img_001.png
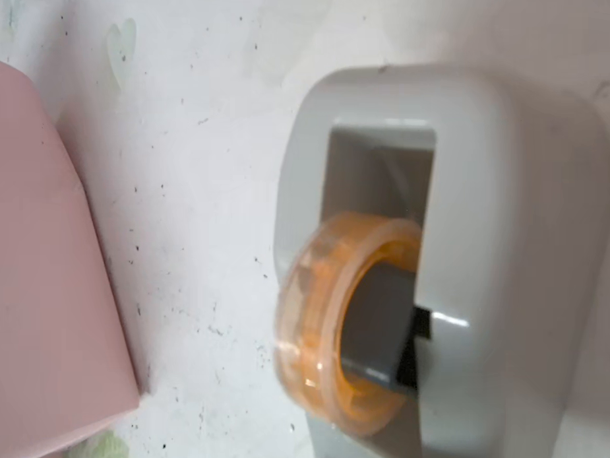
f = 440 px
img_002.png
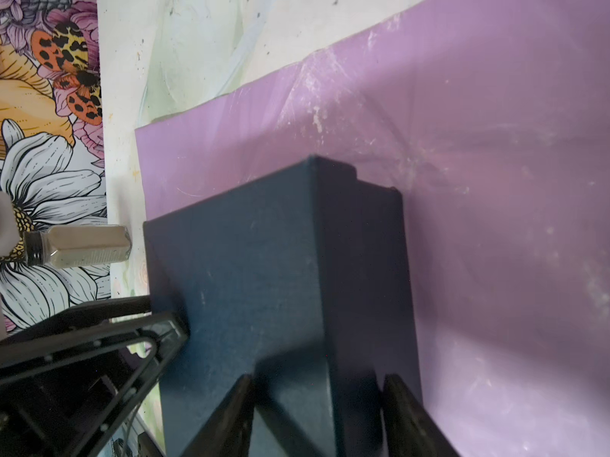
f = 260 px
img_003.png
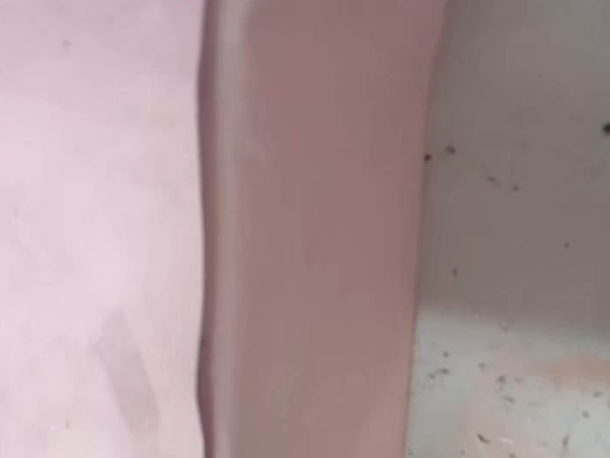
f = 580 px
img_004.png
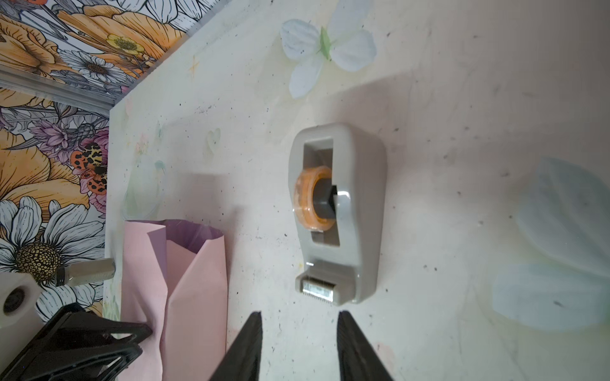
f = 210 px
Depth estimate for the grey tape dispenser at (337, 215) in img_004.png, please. 13.7 centimeters
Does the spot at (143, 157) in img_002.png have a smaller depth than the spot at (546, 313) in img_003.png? no
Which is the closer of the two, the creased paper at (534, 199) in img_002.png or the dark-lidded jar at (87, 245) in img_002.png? the creased paper
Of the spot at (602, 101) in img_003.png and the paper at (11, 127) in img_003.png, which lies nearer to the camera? the paper at (11, 127) in img_003.png
